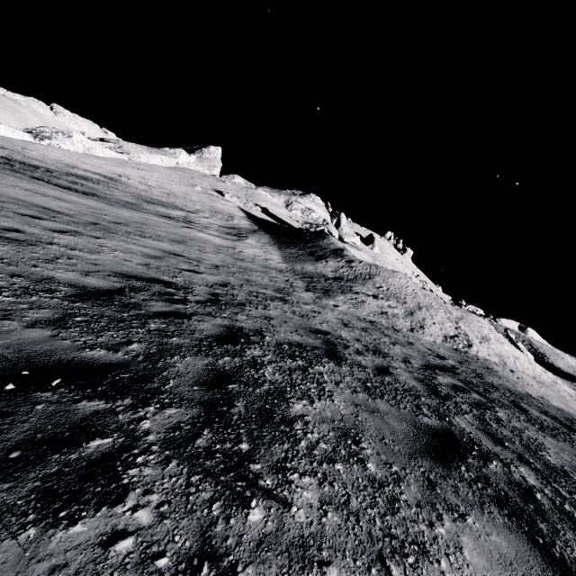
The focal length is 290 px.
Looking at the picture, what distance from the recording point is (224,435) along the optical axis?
7.18 feet

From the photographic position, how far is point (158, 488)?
1.60 m

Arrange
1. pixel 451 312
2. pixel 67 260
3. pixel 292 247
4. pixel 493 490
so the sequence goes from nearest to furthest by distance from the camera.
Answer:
pixel 493 490 → pixel 67 260 → pixel 451 312 → pixel 292 247

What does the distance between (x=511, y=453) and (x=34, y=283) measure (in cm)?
692

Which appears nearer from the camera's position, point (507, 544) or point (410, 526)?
point (410, 526)

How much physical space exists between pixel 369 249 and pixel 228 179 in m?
28.3

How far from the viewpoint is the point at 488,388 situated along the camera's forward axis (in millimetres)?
8117

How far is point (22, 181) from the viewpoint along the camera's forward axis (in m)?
10.9

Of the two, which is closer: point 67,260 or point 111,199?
point 67,260

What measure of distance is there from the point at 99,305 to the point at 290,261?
15.6m

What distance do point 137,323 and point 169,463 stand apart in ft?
8.10

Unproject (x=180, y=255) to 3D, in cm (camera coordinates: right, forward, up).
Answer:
(-380, 1017, 116)

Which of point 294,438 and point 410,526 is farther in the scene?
point 294,438

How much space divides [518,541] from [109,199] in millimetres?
19771

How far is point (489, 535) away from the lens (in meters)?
2.12

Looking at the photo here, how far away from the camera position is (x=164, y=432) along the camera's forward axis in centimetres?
202

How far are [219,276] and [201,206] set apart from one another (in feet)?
72.0

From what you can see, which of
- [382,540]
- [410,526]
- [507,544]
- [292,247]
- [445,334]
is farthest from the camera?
[292,247]

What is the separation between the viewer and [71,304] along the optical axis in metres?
3.75

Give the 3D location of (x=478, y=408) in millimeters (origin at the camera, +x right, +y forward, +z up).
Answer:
(3700, 5598, -2335)

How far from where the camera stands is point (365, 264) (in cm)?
2227

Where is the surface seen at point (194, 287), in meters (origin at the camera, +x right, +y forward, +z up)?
(-2.22, 6.87, 0.01)

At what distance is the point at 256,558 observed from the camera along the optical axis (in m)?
1.39
